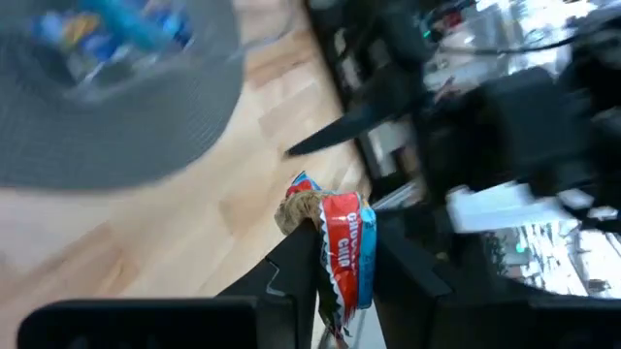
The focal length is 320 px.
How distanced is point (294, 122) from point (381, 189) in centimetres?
33.1

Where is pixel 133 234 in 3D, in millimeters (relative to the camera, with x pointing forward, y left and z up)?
(215, 124, -39)

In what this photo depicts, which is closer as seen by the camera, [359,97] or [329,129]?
[329,129]

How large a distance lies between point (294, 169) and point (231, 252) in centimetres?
16.8

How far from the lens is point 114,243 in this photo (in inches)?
7.98

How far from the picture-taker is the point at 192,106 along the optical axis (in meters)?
0.29

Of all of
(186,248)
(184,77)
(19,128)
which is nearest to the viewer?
(19,128)

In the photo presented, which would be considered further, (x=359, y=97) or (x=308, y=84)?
(x=308, y=84)

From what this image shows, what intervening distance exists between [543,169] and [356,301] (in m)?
0.12

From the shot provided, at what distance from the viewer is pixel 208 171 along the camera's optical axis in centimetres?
28.9

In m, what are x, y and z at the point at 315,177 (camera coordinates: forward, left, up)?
(0.485, -0.004, -0.001)

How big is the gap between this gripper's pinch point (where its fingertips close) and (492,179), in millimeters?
117

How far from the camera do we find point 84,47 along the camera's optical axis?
0.631 ft

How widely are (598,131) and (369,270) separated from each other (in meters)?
0.18

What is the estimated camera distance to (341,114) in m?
0.65

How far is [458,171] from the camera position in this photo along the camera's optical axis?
0.636 ft

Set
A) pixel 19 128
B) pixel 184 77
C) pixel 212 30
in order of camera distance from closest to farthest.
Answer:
1. pixel 19 128
2. pixel 184 77
3. pixel 212 30

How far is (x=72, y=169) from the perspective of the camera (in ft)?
0.62

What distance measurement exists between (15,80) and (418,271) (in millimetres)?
229

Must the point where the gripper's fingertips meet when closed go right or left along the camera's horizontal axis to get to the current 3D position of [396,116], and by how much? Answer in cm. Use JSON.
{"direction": "right", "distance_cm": 4.3}

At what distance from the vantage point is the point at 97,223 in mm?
196

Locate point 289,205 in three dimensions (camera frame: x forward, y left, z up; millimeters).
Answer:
(108, 8, -9)

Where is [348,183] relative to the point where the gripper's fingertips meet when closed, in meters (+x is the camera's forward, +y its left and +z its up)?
(0.494, -0.058, 0.007)

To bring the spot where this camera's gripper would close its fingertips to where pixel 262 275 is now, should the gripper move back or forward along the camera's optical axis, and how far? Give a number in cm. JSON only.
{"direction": "back", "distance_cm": 4.3}

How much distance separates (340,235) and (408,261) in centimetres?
1.9

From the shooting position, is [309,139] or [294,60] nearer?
[309,139]

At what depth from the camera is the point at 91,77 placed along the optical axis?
0.689ft
